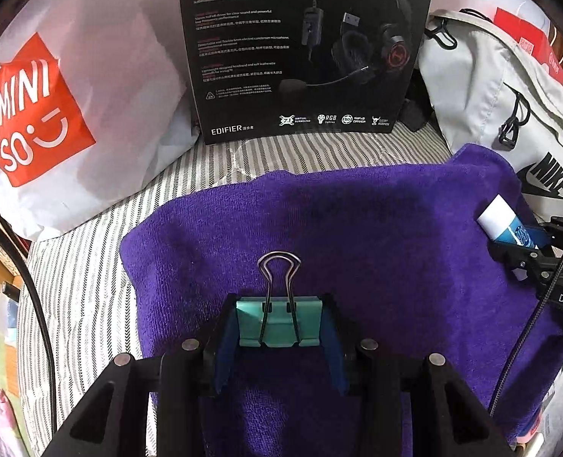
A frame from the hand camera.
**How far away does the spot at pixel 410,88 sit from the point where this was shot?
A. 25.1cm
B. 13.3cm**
A

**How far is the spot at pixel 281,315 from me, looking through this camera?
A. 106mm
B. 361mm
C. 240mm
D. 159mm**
A

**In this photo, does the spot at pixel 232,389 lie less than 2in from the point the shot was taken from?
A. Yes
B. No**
B

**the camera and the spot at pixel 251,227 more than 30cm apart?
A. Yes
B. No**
B

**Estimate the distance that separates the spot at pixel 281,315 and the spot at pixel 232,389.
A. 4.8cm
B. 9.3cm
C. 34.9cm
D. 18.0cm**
A

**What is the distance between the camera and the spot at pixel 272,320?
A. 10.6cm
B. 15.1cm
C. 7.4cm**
A

